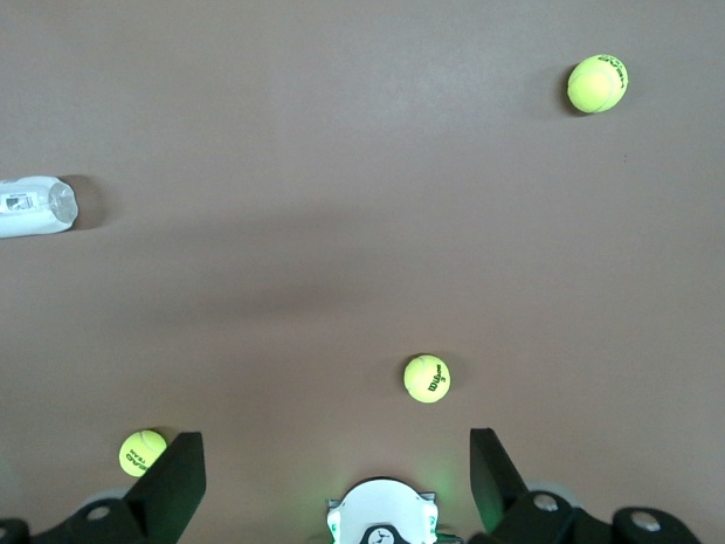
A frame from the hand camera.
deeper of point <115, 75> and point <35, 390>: point <35, 390>
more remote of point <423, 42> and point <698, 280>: point <698, 280>
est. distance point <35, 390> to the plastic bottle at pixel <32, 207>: 0.331 metres
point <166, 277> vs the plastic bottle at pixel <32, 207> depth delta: 0.104 metres
